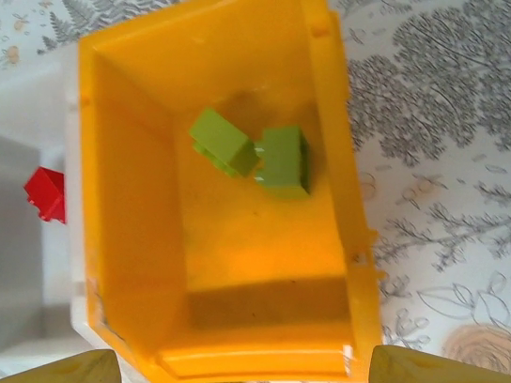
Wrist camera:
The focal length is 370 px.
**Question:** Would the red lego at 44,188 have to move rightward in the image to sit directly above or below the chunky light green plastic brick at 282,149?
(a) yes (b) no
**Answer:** a

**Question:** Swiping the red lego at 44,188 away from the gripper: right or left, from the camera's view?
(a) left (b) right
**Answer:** a

